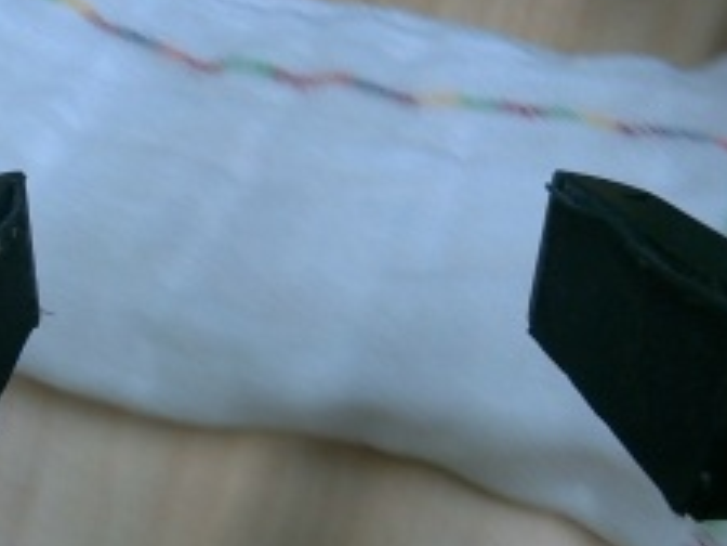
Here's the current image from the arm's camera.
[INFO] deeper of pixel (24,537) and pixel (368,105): pixel (368,105)
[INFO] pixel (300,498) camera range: 15.3cm
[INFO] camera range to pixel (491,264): 17.9cm
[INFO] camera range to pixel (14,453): 14.7cm
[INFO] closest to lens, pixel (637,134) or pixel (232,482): pixel (232,482)
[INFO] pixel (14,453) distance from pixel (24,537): 1.8cm
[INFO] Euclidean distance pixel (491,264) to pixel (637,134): 6.2cm
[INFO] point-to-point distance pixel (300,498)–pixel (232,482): 1.5cm
